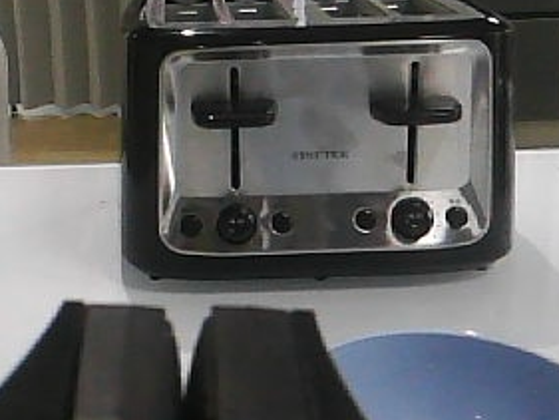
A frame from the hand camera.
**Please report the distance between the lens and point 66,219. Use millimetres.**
789 millimetres

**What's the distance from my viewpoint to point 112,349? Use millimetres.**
104 millimetres

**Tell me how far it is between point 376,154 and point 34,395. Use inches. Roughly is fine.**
22 inches

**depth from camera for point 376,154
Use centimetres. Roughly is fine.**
64 centimetres

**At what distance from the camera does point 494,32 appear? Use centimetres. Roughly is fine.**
63 centimetres

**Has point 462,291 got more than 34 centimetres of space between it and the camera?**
yes

